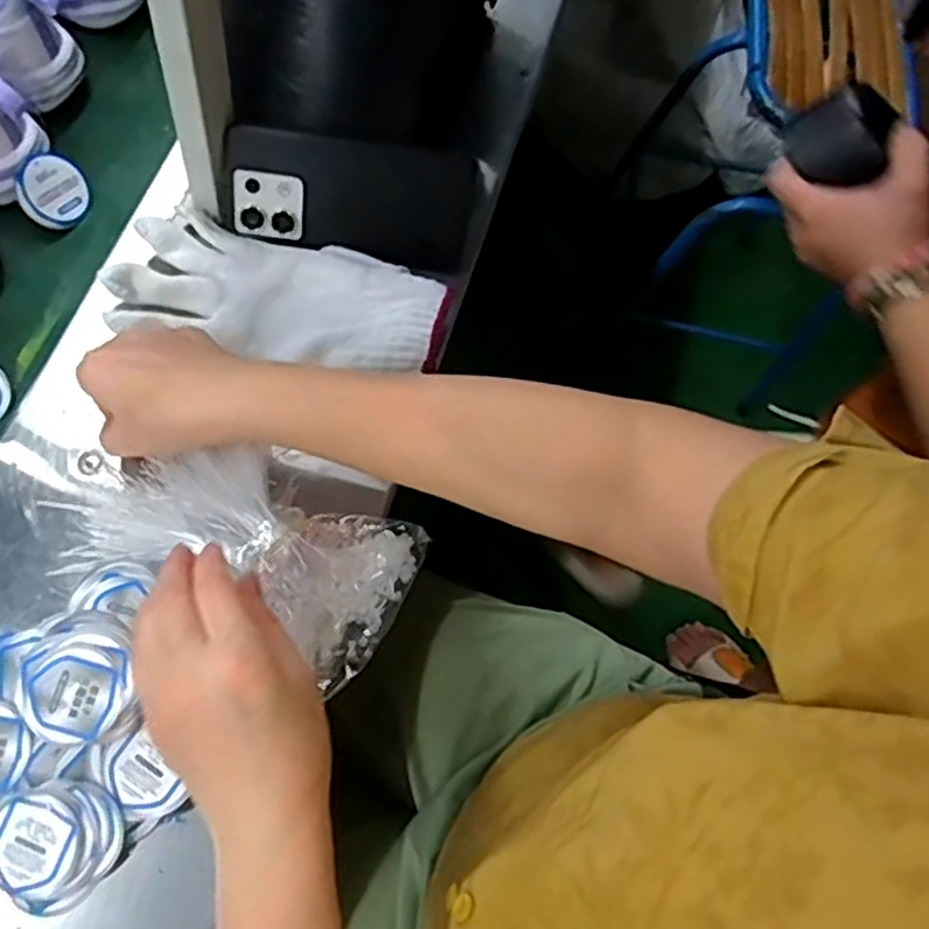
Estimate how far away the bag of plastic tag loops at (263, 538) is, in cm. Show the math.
Edge pixels: (73, 480), (389, 622)
Physical size ≈ 20.0 cm
Apparent size = √((389 - 73)² + (622 - 480)²) = 346 px
Focal length ≈ 770 px
Distance from the camera = focal length × physical size / apparent size = 770 × 20.0 / 346 = 44.5 cm
